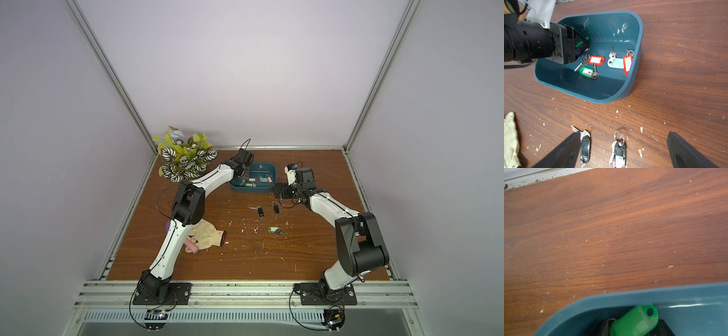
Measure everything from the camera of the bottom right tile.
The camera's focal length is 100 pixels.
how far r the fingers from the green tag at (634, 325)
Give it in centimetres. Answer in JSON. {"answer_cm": 1.4}
